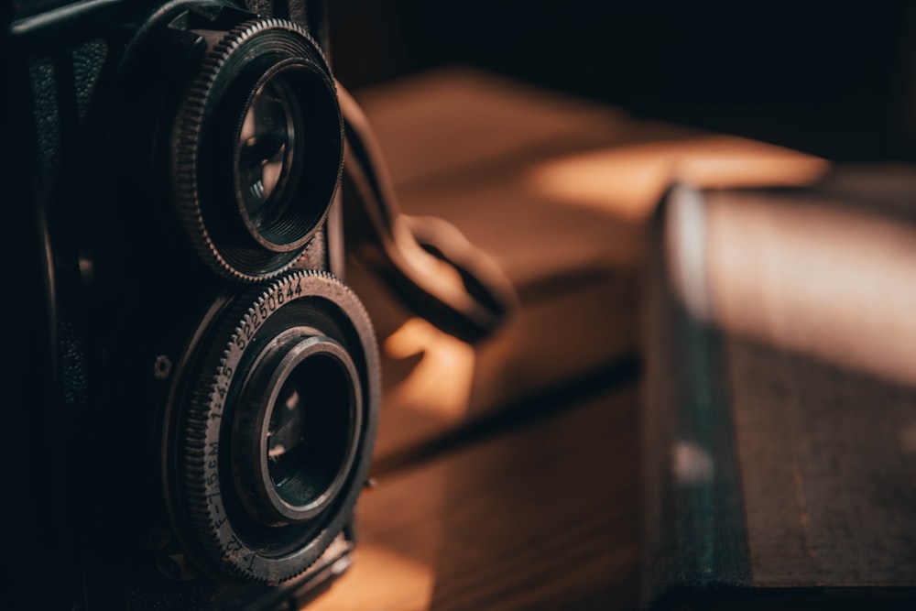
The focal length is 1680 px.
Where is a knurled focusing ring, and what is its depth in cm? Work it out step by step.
Position in the image: (256, 148)
Opposite edges: (242, 278), (271, 18)
Apparent span = sqrt((271 - 242)**2 + (278 - 18)**2) = 262 px
Real span ~ 3.9 cm
Depth = focal length * real span / apparent span = 1680 * 3.9 / 262 = 25.0 cm
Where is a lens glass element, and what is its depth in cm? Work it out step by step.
Position in the image: (266, 151)
Opposite edges: (256, 228), (275, 78)
Apparent span = sqrt((275 - 256)**2 + (228 - 78)**2) = 151 px
Real span ~ 2.3 cm
Depth = focal length * real span / apparent span = 1680 * 2.3 / 151 = 25.6 cm
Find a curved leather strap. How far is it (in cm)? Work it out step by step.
Position in the image: (416, 245)
Opposite edges: (337, 84), (487, 333)
Apparent span = sqrt((487 - 337)**2 + (333 - 84)**2) = 291 px
Real span ~ 6.8 cm
Depth = focal length * real span / apparent span = 1680 * 6.8 / 291 = 39.3 cm
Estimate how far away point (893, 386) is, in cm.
33.3
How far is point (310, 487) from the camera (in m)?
0.272
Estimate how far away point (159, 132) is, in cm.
23.2
